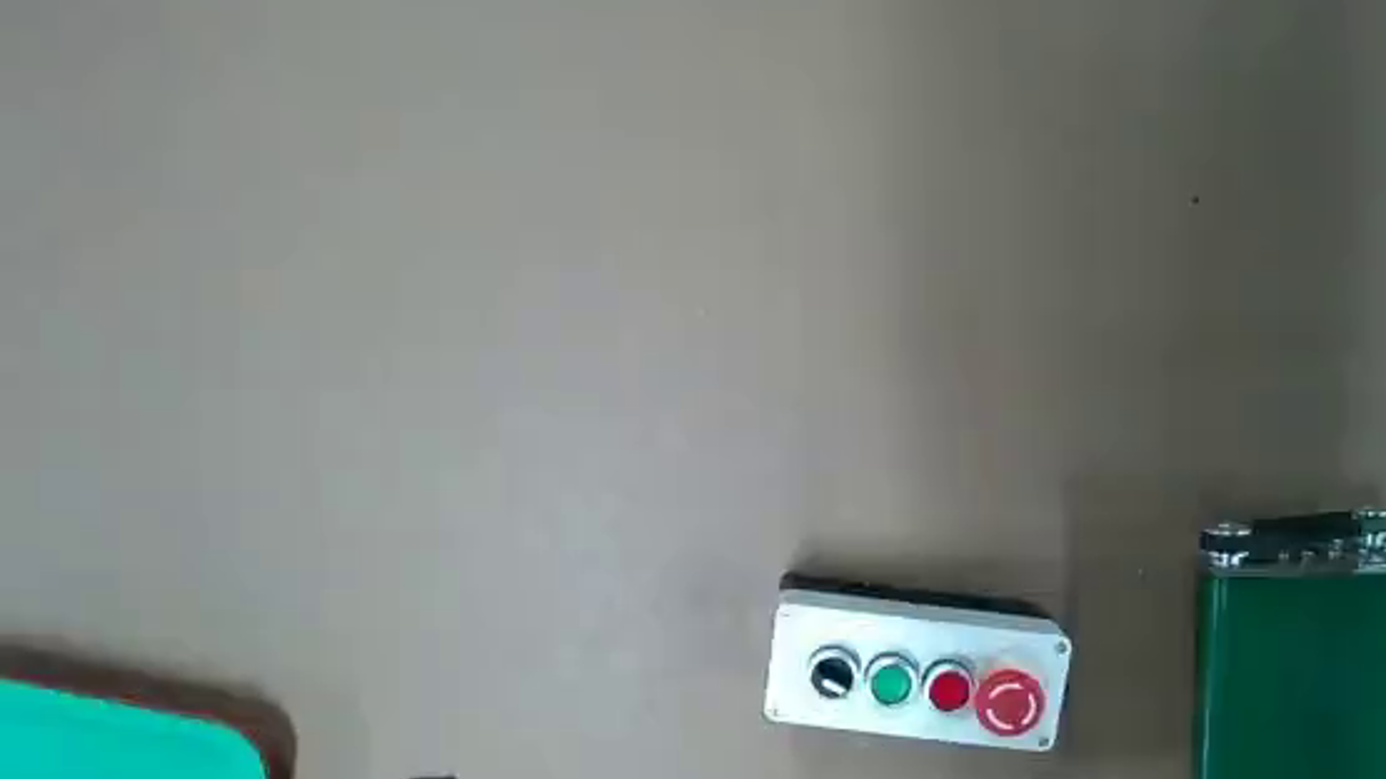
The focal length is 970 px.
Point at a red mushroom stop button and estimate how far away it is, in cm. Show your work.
Position in the image: (1012, 700)
Endpoints: (975, 701), (1045, 701)
Size in pixels = 1045 − 975 = 70 px
Actual size ≈ 3.9 cm
Distance = focal length × actual size ÷ size in pixels = 970 × 3.9 ÷ 70 = 54.0 cm
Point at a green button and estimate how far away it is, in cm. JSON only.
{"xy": [890, 680], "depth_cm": 54.7}
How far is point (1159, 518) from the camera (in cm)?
61.0
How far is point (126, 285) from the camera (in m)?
0.58
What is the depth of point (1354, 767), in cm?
57.1
